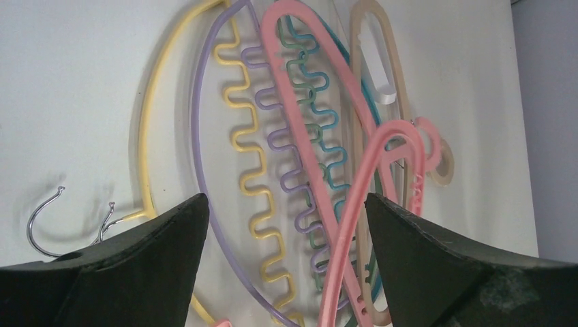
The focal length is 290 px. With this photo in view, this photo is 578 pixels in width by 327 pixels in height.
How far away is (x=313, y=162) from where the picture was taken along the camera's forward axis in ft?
1.11

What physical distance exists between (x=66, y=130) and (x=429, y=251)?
0.28m

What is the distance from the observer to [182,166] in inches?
11.03

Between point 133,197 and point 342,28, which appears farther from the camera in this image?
point 342,28

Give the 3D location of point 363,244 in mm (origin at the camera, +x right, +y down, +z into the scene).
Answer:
(89, 97, 357)

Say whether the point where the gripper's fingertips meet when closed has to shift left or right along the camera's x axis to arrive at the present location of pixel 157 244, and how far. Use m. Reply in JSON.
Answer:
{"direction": "left", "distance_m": 0.040}

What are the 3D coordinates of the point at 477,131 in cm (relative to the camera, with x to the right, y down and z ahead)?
(35.5, -6.3, 55.2)

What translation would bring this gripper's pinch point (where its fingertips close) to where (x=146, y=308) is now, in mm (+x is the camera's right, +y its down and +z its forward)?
(-40, 24, -65)

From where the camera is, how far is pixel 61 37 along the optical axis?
243 millimetres

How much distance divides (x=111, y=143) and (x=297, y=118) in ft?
0.61

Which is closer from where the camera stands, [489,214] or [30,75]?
[30,75]

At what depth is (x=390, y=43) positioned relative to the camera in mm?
407

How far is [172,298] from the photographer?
0.10 m

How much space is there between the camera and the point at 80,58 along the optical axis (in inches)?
9.74

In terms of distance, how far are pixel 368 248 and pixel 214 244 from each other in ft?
0.61

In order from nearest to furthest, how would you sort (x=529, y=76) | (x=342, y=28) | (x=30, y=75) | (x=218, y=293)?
(x=30, y=75), (x=218, y=293), (x=342, y=28), (x=529, y=76)

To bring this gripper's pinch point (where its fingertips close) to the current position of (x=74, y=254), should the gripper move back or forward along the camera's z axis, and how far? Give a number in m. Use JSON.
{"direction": "back", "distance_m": 0.071}

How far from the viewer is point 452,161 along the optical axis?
492 mm

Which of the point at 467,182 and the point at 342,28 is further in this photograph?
the point at 467,182

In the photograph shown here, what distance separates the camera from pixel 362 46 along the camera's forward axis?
0.39m

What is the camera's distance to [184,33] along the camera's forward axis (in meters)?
0.29

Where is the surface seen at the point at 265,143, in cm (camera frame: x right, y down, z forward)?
(-2.8, -2.4, 32.6)

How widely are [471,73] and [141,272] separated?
0.65m

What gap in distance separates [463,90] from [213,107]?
1.555 feet

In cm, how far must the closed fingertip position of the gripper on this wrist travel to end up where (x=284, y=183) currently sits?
18.3

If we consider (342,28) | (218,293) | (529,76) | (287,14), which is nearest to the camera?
(218,293)

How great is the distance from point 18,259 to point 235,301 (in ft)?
0.59
